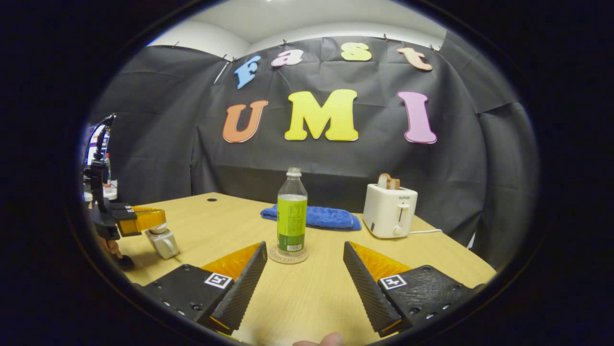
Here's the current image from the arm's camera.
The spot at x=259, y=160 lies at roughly 81 centimeters from the camera.
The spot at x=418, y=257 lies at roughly 28 centimeters from the camera.
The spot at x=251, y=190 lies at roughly 84 centimeters from the camera.
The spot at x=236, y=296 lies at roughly 6 centimeters from the camera.
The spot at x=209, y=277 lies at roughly 6 centimeters from the camera.
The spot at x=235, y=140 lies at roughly 85 centimeters from the camera.
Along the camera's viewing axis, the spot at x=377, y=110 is 61 centimeters out.
